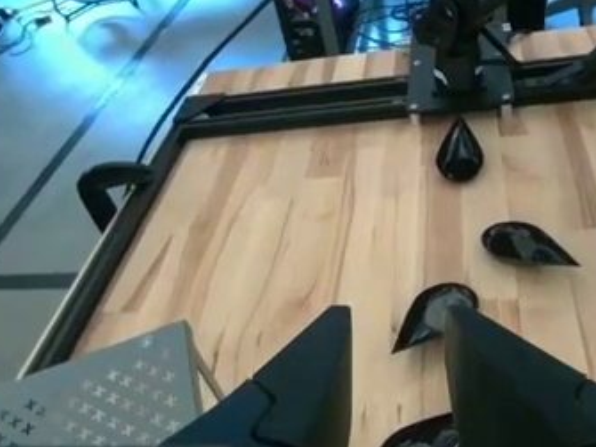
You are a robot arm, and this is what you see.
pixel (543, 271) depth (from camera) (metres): 0.5
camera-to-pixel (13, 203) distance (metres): 2.6
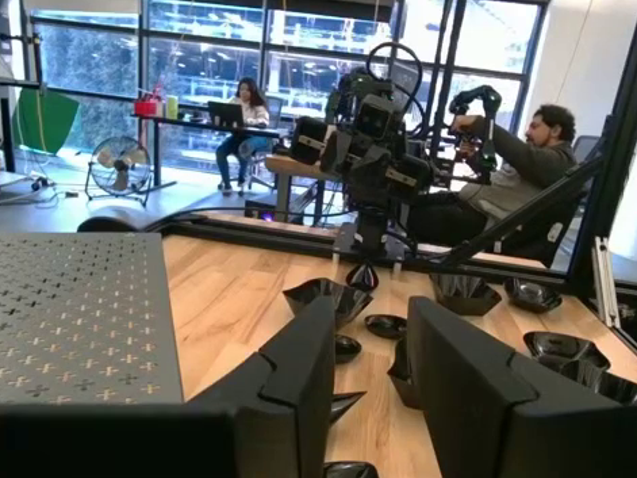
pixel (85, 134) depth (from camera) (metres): 4.6
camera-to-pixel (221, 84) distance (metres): 4.4
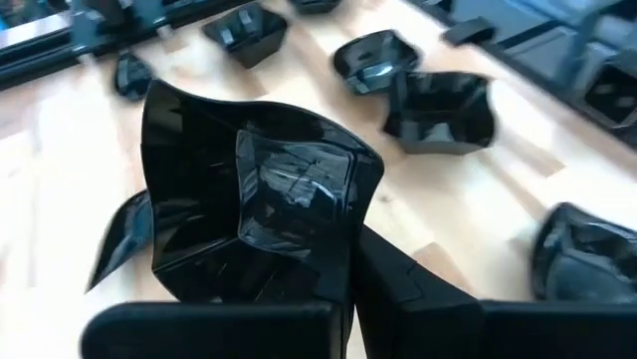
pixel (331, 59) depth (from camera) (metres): 0.3
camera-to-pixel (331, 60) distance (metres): 0.3
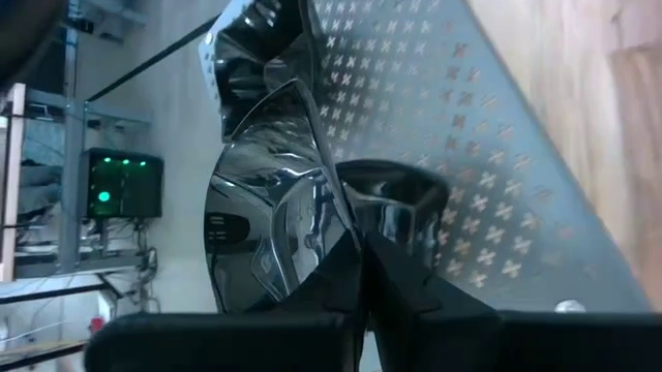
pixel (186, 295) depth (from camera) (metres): 2.3
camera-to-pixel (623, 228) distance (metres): 0.2
